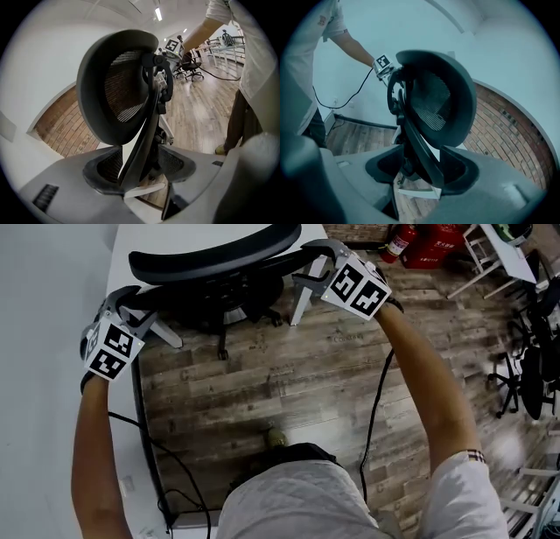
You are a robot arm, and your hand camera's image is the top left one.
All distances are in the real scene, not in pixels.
d(point (170, 108), point (177, 78))	7 ft
point (181, 84) camera distance	7 ft
point (177, 78) observed depth	9 ft
measured depth of point (200, 109)	3 ft
distance from point (181, 84) to point (200, 109)	5 ft
